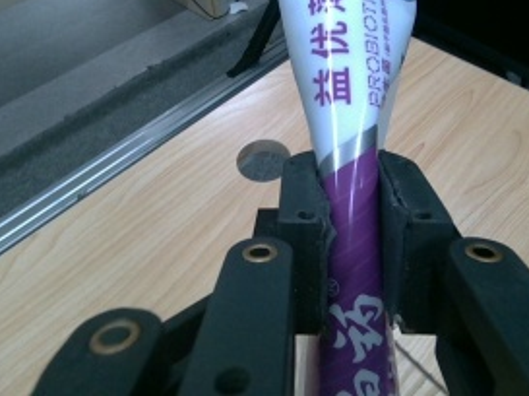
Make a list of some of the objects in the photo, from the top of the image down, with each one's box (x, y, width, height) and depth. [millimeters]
1. black plastic part: [380, 151, 81, 183]; 92 mm
2. black plastic part: [178, 239, 117, 157]; 63 mm
3. black plastic part: [33, 309, 128, 87]; 63 mm

